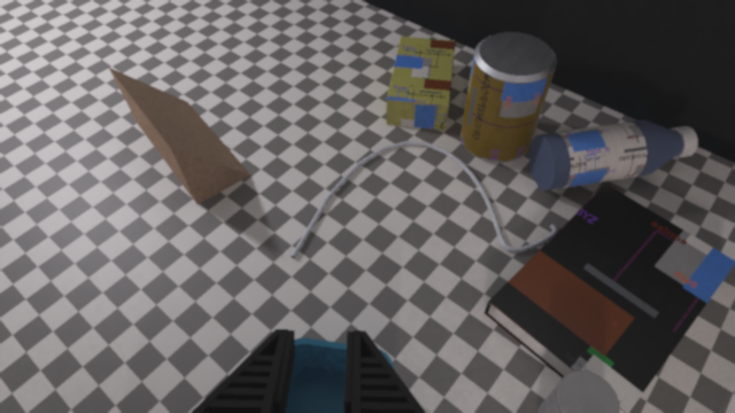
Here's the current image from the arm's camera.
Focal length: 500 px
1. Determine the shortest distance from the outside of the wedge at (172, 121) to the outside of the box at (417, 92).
around 0.158 m
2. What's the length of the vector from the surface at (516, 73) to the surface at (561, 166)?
around 0.095 m
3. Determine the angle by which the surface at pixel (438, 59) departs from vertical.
around 90 deg
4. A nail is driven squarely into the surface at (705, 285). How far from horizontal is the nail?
around 90 deg
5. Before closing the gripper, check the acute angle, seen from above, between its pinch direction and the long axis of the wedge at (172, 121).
around 51 deg
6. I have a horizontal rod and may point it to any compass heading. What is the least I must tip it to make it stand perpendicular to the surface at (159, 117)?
around 38 deg
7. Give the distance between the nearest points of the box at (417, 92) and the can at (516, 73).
around 0.017 m
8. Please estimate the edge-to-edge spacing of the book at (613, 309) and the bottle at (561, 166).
around 0.005 m
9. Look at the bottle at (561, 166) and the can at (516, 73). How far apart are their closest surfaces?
around 0.005 m
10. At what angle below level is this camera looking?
around 52 deg
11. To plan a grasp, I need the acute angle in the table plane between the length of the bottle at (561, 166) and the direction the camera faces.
around 82 deg
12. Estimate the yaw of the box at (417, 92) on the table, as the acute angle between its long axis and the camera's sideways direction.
around 80 deg
